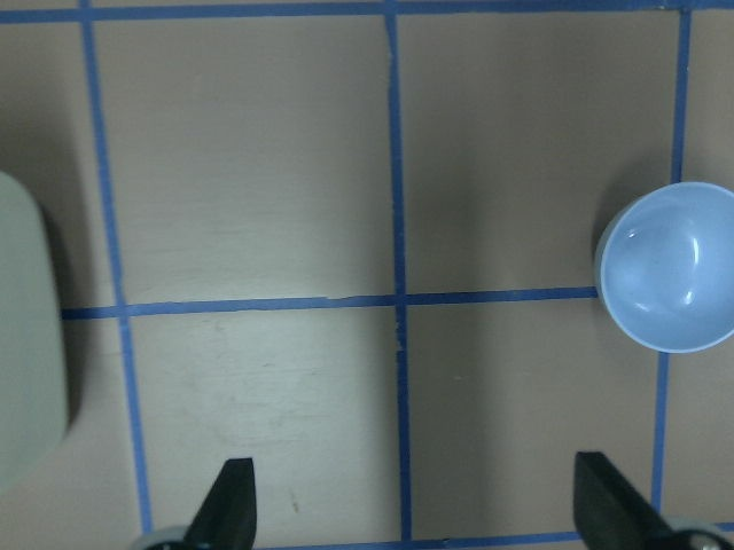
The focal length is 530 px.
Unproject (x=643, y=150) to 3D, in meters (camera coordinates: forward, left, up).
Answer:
(0.457, -0.236, 0.109)

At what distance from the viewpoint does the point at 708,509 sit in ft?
1.69

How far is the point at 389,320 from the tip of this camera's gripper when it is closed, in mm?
310

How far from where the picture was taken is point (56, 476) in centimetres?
48.0

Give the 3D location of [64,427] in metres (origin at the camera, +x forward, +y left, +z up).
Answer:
(0.450, 0.259, -0.128)

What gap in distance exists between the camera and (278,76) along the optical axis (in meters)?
0.43

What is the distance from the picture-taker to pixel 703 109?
17.85 inches

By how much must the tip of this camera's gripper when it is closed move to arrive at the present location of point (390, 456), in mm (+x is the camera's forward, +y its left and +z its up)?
(330, -6, -108)

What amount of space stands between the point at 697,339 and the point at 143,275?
0.47 meters

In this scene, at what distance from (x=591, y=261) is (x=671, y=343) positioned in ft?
0.30

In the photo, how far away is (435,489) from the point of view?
49.7cm

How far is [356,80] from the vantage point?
1.430 feet

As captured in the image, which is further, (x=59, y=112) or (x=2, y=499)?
(x=2, y=499)

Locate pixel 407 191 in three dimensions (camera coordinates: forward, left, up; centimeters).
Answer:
(45.3, -3.2, 7.3)

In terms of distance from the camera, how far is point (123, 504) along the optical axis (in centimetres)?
48.7

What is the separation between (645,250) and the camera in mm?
468

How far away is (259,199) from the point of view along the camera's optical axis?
448 mm

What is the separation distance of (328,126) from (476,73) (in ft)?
0.42

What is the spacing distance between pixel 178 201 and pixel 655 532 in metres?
0.42

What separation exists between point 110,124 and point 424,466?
40.4 cm

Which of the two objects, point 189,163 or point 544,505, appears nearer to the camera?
point 189,163

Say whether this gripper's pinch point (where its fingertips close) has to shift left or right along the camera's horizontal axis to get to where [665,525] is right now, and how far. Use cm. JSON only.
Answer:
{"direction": "right", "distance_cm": 5.0}

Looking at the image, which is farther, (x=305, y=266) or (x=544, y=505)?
(x=544, y=505)

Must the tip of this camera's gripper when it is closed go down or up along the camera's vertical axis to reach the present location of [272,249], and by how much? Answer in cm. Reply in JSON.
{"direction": "up", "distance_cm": 8.1}

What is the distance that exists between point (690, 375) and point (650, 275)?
0.11 m
